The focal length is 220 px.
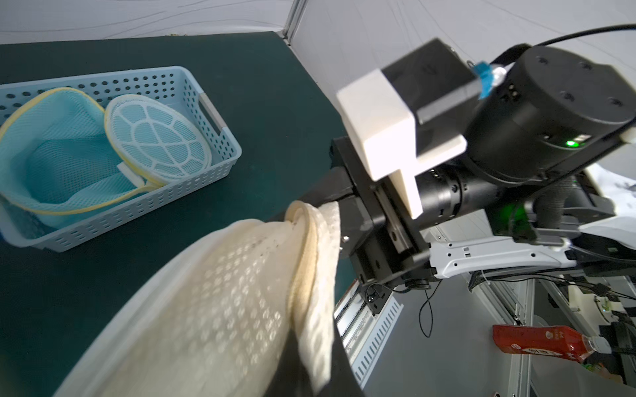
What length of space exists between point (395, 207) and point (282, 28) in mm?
861

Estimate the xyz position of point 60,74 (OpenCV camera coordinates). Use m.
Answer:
(-0.460, -0.198, 0.403)

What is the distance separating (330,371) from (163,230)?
414mm

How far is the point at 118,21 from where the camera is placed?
47.6 centimetres

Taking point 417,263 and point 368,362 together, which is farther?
point 368,362

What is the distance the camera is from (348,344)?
17.86 inches

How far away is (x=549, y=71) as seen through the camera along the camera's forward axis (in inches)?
4.74

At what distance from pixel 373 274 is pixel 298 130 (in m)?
0.53

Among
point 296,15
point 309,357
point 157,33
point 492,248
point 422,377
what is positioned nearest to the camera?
point 309,357

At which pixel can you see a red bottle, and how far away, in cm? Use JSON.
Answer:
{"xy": [547, 343], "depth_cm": 56.3}

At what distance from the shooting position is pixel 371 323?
498mm

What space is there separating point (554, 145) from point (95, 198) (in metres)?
0.45

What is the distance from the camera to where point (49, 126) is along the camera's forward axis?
0.30 metres

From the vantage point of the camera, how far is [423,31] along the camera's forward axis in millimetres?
561

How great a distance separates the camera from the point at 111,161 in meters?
0.36

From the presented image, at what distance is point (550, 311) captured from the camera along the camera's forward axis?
903 mm

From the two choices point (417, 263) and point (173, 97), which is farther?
point (173, 97)

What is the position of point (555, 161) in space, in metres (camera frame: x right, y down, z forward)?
(0.138, -0.016, 0.127)
